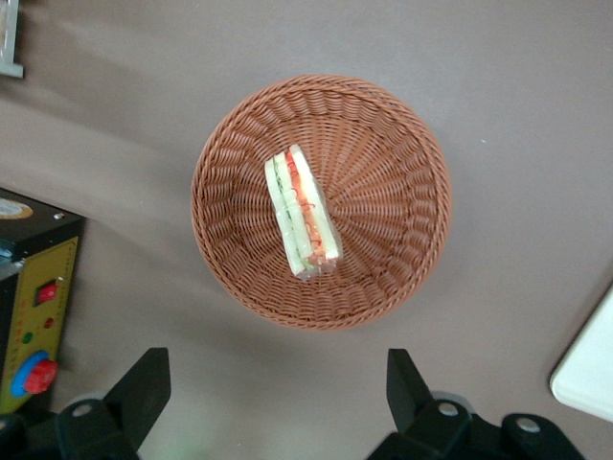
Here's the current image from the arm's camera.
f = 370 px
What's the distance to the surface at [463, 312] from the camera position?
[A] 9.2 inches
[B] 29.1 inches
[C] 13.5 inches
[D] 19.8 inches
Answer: D
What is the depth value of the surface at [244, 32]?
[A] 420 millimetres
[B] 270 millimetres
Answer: A
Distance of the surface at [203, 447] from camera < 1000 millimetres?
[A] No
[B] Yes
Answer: B
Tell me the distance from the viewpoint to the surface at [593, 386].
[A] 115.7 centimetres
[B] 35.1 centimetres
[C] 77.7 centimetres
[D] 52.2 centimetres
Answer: D
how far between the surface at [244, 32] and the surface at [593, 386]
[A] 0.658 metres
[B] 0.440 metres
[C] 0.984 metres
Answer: A
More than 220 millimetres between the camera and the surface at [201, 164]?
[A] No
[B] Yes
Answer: B
